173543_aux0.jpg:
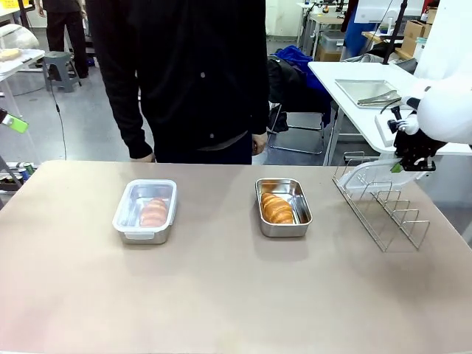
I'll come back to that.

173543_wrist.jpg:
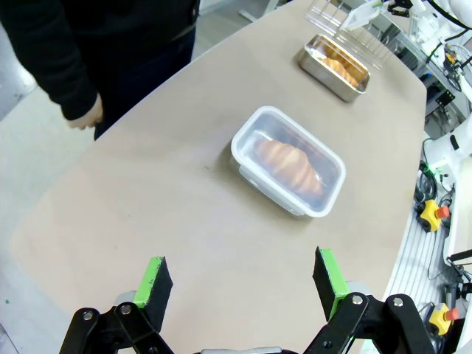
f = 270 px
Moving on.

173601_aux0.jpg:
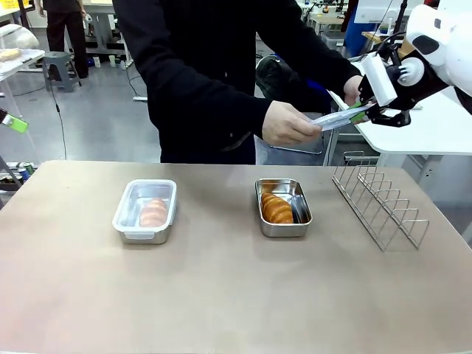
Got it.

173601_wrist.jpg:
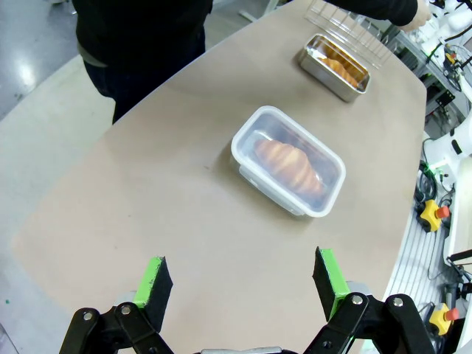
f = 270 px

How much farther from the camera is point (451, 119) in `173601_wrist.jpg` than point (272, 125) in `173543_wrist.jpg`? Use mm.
1862 mm.
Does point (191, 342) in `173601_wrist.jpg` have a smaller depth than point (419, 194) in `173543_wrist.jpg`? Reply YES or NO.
YES.
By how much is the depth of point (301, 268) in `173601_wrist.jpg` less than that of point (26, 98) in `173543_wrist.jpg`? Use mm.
827 mm.
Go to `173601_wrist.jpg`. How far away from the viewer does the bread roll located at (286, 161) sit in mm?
438 mm.
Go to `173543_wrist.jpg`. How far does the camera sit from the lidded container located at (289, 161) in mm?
438 mm.
